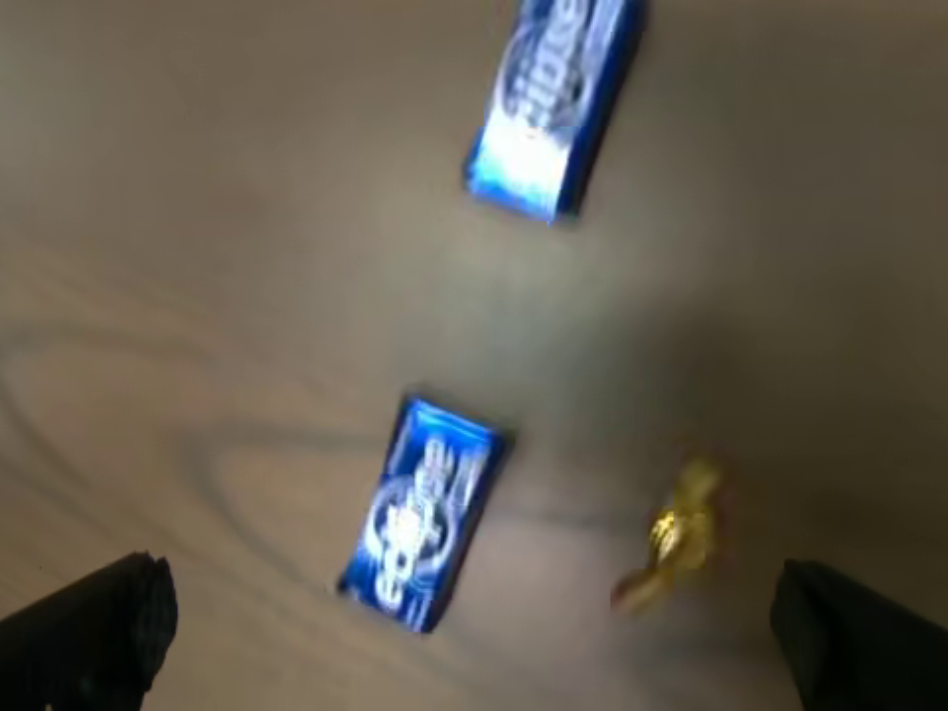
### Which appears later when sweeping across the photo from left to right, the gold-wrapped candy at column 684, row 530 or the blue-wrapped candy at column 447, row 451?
The gold-wrapped candy

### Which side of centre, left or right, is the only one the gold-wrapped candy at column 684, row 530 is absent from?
Left

